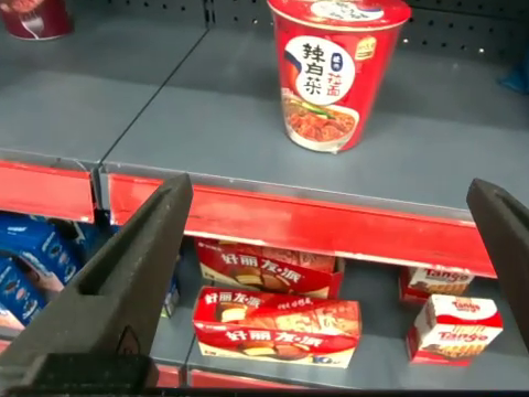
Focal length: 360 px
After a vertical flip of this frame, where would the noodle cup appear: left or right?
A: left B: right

A

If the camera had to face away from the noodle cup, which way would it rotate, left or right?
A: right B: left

A

